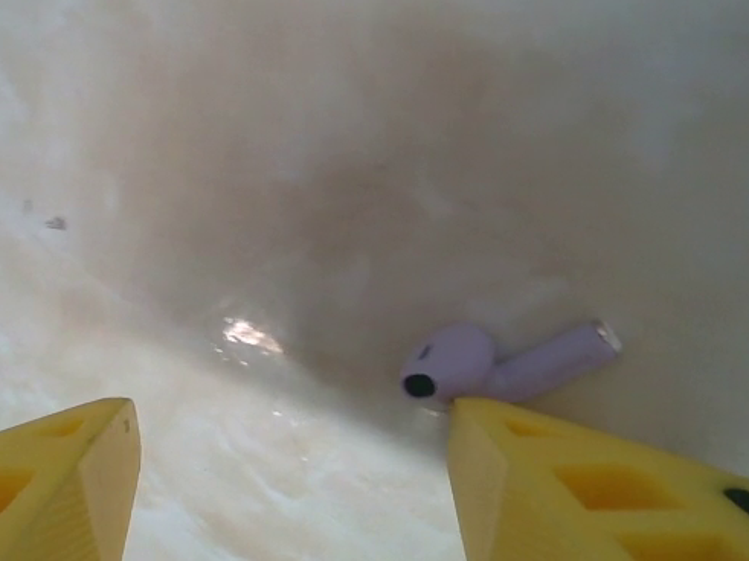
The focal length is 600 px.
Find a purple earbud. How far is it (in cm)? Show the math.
Location: (540, 368)
Edge pixels: (406, 363), (609, 361)
Size in pixels = sqrt((609 - 406)^2 + (363 - 361)^2) = 203 px
Physical size ≈ 3.2 cm
Depth = focal length * physical size / size in pixels = 600 * 3.2 / 203 = 9.5 cm
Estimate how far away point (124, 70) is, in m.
0.125
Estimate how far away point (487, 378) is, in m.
0.101
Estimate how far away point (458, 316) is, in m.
0.103
